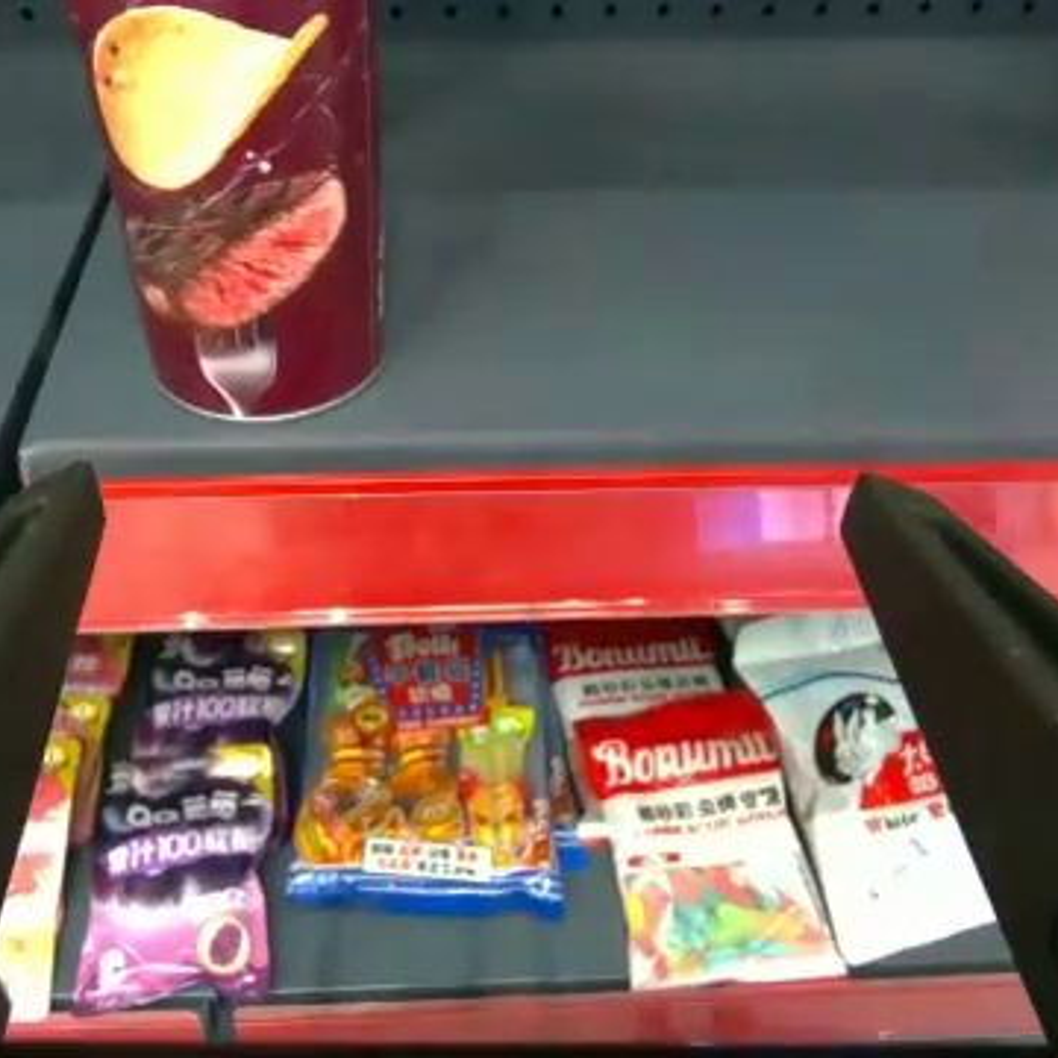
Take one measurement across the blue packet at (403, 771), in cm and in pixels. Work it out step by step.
Real size ~ 15.3 cm
Endpoints: (307, 771), (551, 771)
Apparent size = 551 - 307 = 244 px
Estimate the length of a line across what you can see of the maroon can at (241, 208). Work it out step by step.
Real size ~ 6.0 cm
Endpoints: (119, 211), (378, 206)
Apparent size = sqrt((378 - 119)**2 + (211 - 206)**2) = 259 px
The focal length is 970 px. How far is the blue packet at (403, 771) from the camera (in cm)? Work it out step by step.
Depth = focal length * real size / apparent size = 970 * 15.3 / 244 = 60.8 cm
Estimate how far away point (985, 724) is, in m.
0.096
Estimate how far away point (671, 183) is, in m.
0.351
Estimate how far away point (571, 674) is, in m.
0.670
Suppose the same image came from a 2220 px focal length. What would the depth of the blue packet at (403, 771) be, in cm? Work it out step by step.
Depth = focal length * real size / apparent size = 2220 * 15.3 / 244 = 139.2 cm
